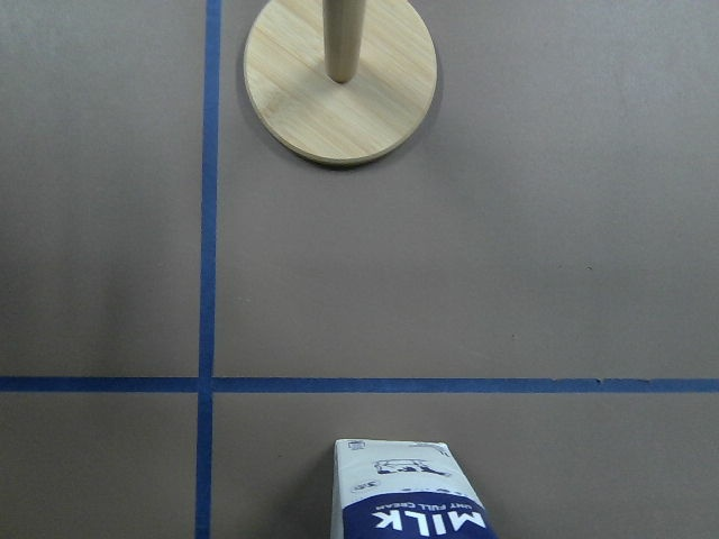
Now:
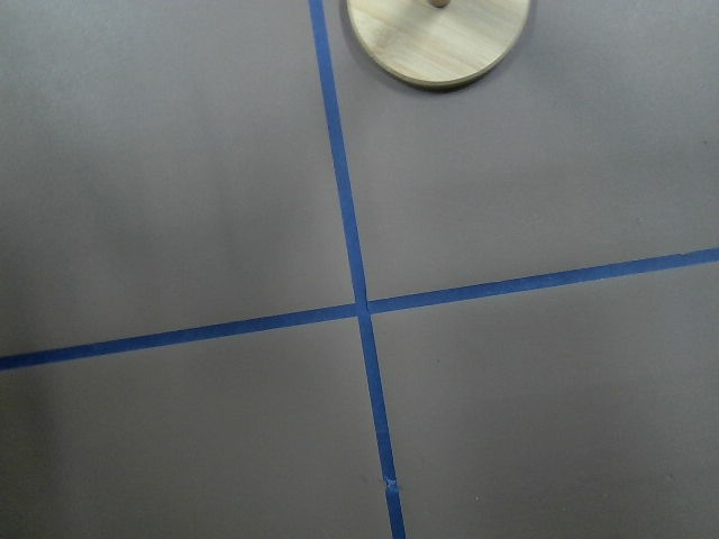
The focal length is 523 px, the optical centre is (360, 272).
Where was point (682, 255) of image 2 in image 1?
[552, 381]
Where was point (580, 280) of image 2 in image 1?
[444, 390]
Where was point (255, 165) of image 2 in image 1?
[115, 209]
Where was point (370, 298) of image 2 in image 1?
[215, 374]
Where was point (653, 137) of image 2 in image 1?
[539, 254]
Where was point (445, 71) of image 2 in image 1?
[335, 148]
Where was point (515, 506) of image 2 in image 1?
out of view
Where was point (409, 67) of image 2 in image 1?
[297, 138]
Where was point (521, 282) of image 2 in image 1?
[382, 383]
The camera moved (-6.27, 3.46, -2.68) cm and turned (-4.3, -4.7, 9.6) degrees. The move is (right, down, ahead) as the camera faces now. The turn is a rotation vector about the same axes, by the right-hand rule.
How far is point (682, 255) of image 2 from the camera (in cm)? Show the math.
In image 1: (552, 381)
Lens distortion: small
With the camera's turn undone = (552, 381) rotated by (4.3, 4.7, -9.6) degrees = (613, 306)
Shift in x = 613 − 682 = -69 px
Pixels from centre = 613 − 360 = 253 px
Depth = (focal length × move right − pixels from centre × move ahead) ÷ shift = (523 × (-6.27) − 253 × (-2.68)) ÷ (-69) = (-3279.21 − (-678.04)) ÷ (-69) = -2601.17 ÷ (-69) = 37.7 cm
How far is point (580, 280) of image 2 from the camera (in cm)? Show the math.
In image 1: (444, 390)
Lens distortion: small
With the camera's turn undone = (444, 390) rotated by (4.3, 4.7, -9.6) degrees = (503, 332)
Shift in x = 503 − 580 = -77 px
Pixels from centre = 503 − 360 = 143 px
Depth = (focal length × move right − pixels from centre × move ahead) ÷ shift = (523 × (-6.27) − 143 × (-2.68)) ÷ (-77) = (-3279.21 − (-383.24)) ÷ (-77) = -2895.97 ÷ (-77) = 37.6 cm
